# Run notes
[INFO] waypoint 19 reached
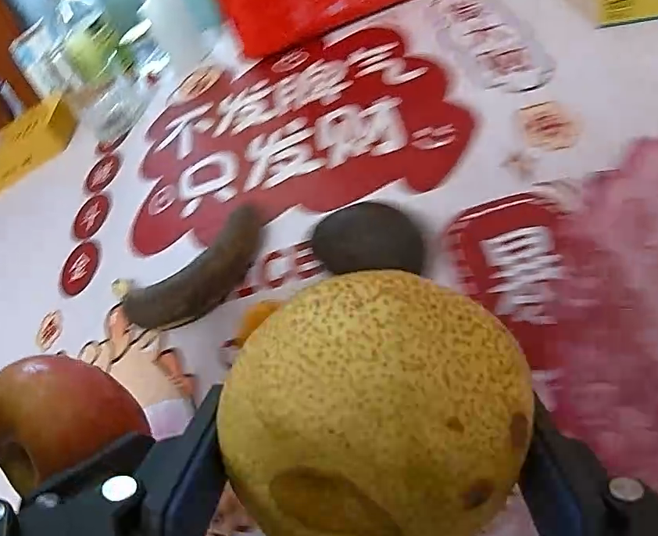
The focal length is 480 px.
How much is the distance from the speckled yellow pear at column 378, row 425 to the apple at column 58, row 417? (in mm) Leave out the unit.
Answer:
108
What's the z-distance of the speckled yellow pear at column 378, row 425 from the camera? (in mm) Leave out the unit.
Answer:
78
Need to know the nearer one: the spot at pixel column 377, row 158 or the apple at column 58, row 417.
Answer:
apple at column 58, row 417
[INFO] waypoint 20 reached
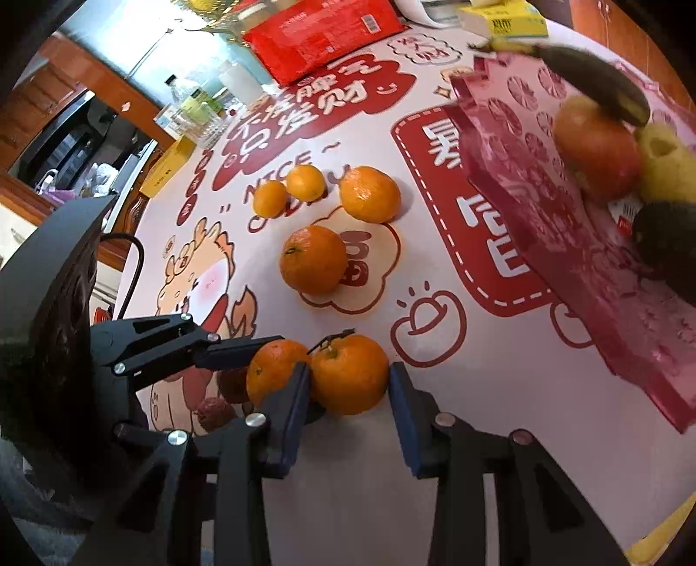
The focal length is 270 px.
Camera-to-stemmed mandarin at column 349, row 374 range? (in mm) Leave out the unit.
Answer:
109
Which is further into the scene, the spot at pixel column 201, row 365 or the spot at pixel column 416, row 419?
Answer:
spot at pixel column 201, row 365
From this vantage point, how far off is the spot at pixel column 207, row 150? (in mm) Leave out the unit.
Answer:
435
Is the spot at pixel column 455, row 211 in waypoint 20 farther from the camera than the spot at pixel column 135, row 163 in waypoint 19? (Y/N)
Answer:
N.
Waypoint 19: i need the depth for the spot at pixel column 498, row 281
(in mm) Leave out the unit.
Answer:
282
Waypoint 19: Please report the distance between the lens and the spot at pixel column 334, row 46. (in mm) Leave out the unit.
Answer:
491
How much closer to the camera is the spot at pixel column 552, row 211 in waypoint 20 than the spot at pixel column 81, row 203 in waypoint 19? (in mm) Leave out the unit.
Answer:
362
